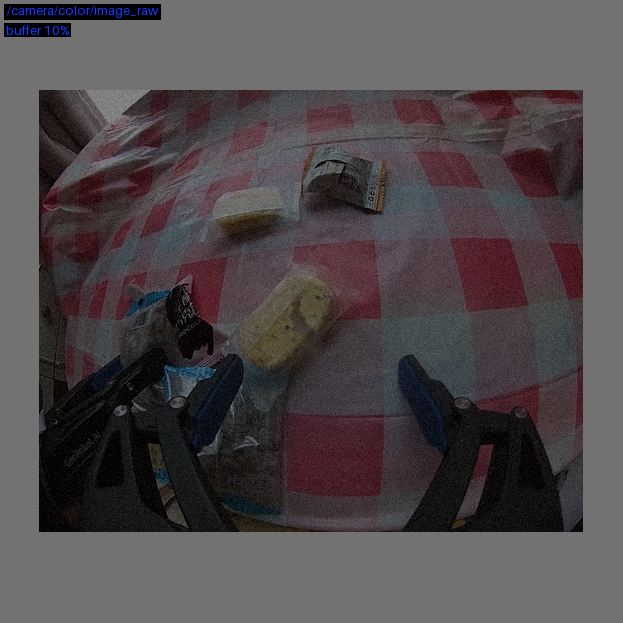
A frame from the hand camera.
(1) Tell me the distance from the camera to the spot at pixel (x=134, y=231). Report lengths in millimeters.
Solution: around 238 mm
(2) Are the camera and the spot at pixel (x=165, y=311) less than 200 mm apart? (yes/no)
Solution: yes
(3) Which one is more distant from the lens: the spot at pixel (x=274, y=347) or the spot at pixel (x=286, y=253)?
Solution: the spot at pixel (x=286, y=253)
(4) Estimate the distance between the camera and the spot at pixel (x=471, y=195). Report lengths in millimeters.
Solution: around 137 mm
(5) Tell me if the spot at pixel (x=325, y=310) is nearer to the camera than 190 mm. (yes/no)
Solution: yes
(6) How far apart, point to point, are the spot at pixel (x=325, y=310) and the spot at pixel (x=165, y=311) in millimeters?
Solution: around 122 mm
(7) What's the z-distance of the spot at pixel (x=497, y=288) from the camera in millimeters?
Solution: around 114 mm
